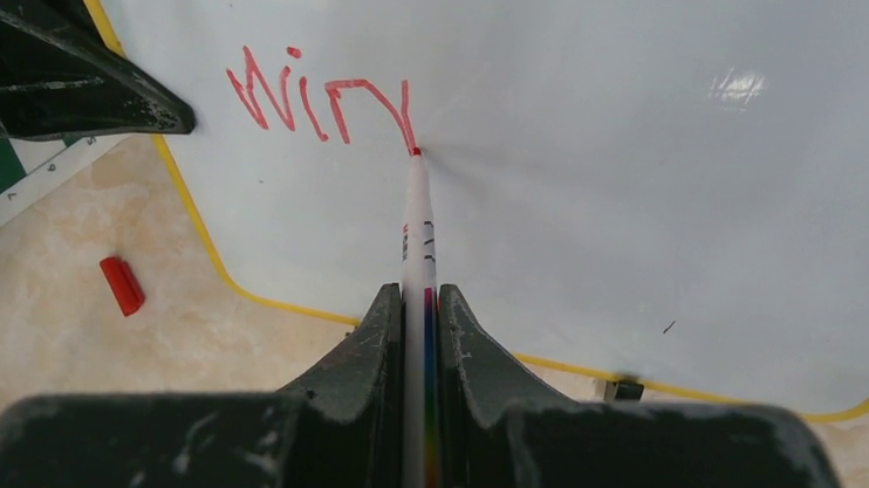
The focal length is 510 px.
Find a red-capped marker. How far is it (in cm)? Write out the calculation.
Position in the image: (127, 290)
Endpoints: (111, 258), (136, 310)
Size in pixels = sqrt((136 - 111)^2 + (310 - 258)^2) = 58 px
True size: about 4.0 cm
Distance = focal length * true size / size in pixels = 510 * 4.0 / 58 = 35.2 cm
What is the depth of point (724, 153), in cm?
16.6
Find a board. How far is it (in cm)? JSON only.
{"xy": [2, 173], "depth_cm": 36.6}
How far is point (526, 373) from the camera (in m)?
0.08
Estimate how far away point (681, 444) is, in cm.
3.3
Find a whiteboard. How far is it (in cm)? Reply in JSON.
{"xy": [668, 101], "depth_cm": 15.8}
